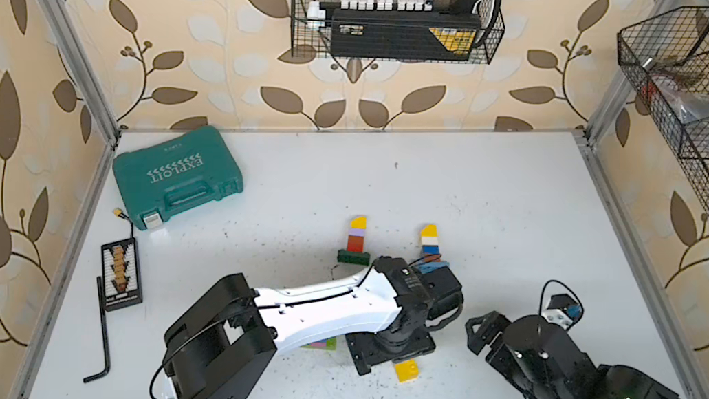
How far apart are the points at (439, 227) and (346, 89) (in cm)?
37.5
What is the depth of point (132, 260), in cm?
99.0
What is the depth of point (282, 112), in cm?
122.2
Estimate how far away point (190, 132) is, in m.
1.179
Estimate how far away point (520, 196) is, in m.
1.112
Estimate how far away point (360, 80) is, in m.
1.148
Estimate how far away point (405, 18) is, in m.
0.843
